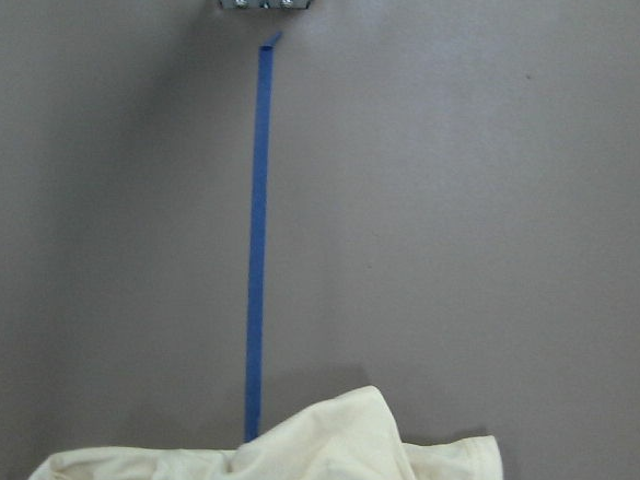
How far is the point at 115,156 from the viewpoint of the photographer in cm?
34.1

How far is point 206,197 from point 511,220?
0.666 feet

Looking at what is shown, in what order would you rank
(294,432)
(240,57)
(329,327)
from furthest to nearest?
(240,57) > (329,327) > (294,432)

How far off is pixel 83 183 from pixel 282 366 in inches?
7.10

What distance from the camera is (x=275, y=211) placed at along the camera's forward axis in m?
0.335

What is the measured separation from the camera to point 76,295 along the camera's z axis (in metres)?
0.323

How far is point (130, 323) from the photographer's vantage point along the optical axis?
1.050 feet

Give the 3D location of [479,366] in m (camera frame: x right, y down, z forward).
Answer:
(0.100, 0.079, 0.318)

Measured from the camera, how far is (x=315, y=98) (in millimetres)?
351

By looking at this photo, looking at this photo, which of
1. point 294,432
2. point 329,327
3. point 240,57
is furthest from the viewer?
point 240,57

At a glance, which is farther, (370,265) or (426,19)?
(426,19)

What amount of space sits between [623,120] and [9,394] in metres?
0.441

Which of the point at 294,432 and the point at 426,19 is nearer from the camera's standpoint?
the point at 294,432

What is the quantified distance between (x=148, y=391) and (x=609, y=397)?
28.6 centimetres

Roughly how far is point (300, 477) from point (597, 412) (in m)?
0.186

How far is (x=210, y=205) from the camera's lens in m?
0.336

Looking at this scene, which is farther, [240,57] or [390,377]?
[240,57]

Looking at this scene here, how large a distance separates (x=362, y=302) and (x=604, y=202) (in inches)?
6.88

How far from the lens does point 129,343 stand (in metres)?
0.318

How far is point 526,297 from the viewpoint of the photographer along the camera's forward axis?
1.070ft

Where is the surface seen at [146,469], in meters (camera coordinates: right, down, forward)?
(-0.101, 0.134, 0.291)

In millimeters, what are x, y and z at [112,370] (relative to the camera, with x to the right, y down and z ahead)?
(-130, 82, 315)

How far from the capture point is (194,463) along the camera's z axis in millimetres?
293
